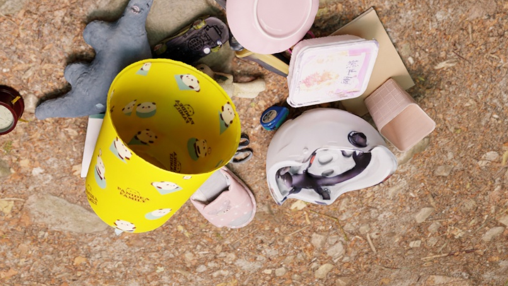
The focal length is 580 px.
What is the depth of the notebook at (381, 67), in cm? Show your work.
Edge pixels: (365, 10), (407, 89)
Actual size across the line of sight ≈ 18.1 cm
Size in the image = √((407 − 365)² + (89 − 10)²) = 89 px
Depth = focal length × actual size ÷ size in the image = 580 × 18.1 ÷ 89 = 118.0 cm
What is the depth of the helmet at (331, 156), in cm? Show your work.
Edge pixels: (265, 160), (396, 160)
Actual size across the line of sight ≈ 26.4 cm
Size in the image = 396 − 265 = 131 px
Depth = focal length × actual size ÷ size in the image = 580 × 26.4 ÷ 131 = 116.9 cm
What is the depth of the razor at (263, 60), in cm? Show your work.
Edge pixels: (229, 43), (289, 65)
Actual size across the line of sight ≈ 12.1 cm
Size in the image = √((289 − 229)² + (65 − 43)²) = 64 px
Depth = focal length × actual size ÷ size in the image = 580 × 12.1 ÷ 64 = 109.7 cm
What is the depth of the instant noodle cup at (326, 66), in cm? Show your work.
Edge pixels: (287, 76), (375, 62)
Actual size across the line of sight ≈ 16.9 cm
Size in the image = √((375 − 287)² + (76 − 62)²) = 89 px
Depth = focal length × actual size ÷ size in the image = 580 × 16.9 ÷ 89 = 110.1 cm
